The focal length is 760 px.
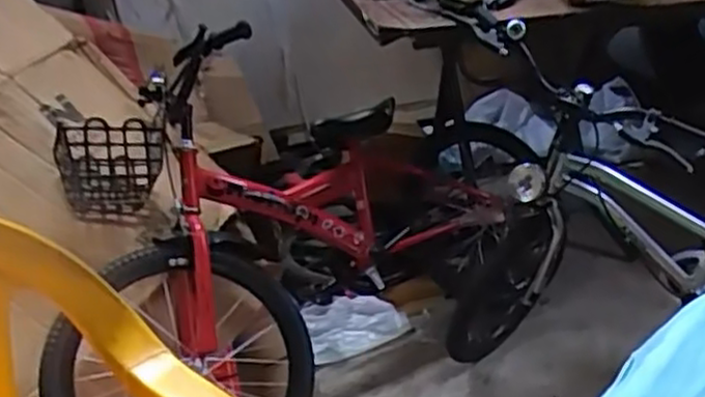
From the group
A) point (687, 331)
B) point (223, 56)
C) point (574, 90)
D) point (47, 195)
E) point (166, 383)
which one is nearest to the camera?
point (687, 331)

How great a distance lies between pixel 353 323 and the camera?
204.1 centimetres

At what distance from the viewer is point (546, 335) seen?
1.877m

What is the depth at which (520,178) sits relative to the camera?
1.483m

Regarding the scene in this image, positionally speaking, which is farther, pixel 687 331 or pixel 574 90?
pixel 574 90

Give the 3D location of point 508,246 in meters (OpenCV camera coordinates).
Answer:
(0.354, 0.107, 1.698)

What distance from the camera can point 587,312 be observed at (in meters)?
1.961

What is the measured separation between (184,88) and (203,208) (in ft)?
1.635

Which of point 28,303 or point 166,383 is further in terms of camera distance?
point 28,303

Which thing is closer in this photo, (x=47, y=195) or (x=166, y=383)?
(x=166, y=383)

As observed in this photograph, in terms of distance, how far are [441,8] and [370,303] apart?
2.639 feet

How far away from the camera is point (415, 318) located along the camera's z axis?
2052 mm

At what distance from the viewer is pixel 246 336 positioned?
1711 millimetres

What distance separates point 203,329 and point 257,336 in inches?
4.49

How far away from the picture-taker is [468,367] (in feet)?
5.988

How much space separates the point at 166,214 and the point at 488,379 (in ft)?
2.686

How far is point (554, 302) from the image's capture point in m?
1.999

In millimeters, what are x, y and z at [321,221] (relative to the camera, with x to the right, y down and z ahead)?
(-65, 54, 1839)

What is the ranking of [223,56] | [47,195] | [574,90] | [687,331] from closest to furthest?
[687,331] → [574,90] → [47,195] → [223,56]

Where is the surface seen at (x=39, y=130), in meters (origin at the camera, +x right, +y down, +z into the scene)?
(-0.663, -0.146, 1.822)

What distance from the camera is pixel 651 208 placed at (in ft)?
4.990

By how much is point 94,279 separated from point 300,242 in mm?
1372

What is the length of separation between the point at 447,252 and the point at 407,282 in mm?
133
